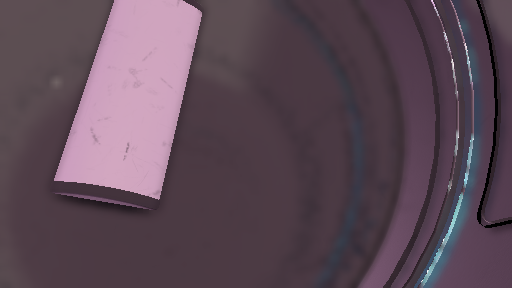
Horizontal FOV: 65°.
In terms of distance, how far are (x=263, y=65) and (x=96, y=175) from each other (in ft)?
0.402

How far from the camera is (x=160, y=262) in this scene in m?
0.209

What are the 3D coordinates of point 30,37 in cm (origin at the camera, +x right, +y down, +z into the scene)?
(-13.4, -6.3, 24.0)

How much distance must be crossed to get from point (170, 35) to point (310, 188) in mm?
126

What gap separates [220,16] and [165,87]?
0.068m

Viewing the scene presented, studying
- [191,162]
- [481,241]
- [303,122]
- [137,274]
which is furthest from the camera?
[303,122]

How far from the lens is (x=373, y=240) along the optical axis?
9.16 inches

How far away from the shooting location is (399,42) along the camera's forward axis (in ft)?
0.868

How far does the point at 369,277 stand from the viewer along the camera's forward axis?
0.214 m

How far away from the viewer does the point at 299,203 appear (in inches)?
9.18

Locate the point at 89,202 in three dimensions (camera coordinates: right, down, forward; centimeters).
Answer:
(-8.8, 3.1, 21.3)

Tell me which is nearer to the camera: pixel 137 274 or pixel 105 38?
pixel 137 274

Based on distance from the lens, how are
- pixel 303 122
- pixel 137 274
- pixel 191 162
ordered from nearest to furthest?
pixel 137 274
pixel 191 162
pixel 303 122

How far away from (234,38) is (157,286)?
15.8 cm

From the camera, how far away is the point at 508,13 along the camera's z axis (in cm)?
18.0

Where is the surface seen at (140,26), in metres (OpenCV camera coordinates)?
(-0.070, -0.071, 0.244)

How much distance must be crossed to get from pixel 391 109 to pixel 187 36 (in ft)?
0.464

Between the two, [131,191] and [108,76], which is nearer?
[131,191]

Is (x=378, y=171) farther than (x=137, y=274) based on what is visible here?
Yes

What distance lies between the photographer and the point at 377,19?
0.921 ft

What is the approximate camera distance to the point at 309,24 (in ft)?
0.918

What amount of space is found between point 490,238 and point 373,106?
0.137m

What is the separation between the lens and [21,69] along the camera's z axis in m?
0.232
